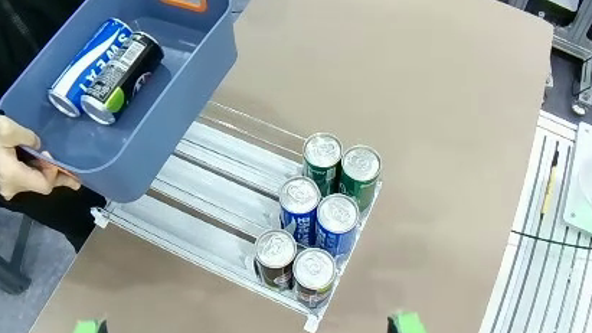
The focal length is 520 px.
- In a 1x2 grid whose cells are indexed by increasing x, which cell contains the blue bin at [118, 160], column 0 or column 1?
- Column 0.
- A crop window starts centred on the image; to move it farther from the blue-and-white can at [105, 45], should it slide right or left?
- Right.
